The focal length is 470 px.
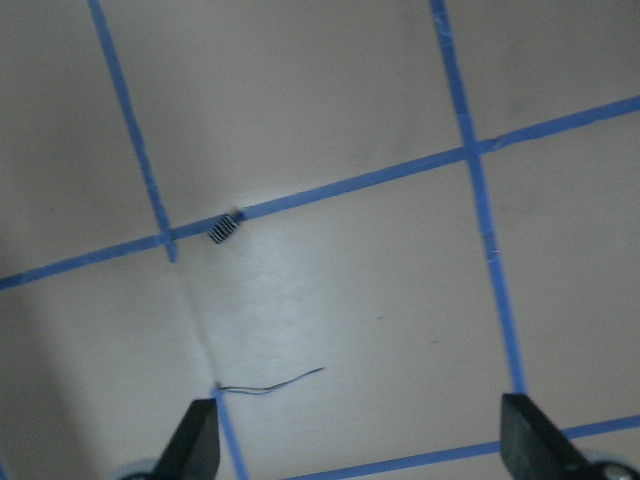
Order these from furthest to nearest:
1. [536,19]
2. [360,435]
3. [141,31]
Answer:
[360,435]
[141,31]
[536,19]

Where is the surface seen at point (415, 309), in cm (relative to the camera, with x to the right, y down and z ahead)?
(7.4, 5.5, 37.0)

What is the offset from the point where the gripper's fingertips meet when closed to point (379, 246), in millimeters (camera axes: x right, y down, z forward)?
(33, -53, 204)

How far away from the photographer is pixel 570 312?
0.356 metres

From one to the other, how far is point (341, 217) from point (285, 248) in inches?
2.04

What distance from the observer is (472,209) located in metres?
0.350

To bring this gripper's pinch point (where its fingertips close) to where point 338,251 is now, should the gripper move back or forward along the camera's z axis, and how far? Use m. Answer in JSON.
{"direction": "forward", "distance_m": 0.208}

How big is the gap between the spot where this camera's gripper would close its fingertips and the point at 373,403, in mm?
245

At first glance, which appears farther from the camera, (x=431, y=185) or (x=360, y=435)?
(x=360, y=435)

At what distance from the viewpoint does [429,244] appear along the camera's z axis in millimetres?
359

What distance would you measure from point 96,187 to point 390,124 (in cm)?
24.3

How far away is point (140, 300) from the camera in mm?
397

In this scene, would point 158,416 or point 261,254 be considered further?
point 158,416

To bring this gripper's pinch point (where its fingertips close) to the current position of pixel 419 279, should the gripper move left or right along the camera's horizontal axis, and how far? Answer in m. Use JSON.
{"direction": "right", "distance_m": 0.065}

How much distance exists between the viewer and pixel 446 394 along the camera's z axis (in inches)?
14.98

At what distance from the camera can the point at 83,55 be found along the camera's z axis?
1.189ft

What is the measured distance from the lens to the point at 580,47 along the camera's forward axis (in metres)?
0.321

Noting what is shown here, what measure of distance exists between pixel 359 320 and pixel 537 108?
0.206 m

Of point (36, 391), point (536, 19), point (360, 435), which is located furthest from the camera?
point (36, 391)

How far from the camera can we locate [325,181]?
35.9cm

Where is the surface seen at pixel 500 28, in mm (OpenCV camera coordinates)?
(125, -148, 324)

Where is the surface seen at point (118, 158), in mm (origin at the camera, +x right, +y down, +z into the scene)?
(-164, -66, 375)

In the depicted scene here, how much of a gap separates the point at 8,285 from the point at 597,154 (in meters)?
0.491

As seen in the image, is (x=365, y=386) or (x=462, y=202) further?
(x=365, y=386)

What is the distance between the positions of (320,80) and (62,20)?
208mm

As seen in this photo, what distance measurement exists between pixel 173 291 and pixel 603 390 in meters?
0.356

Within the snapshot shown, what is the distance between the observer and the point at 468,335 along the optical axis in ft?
1.211
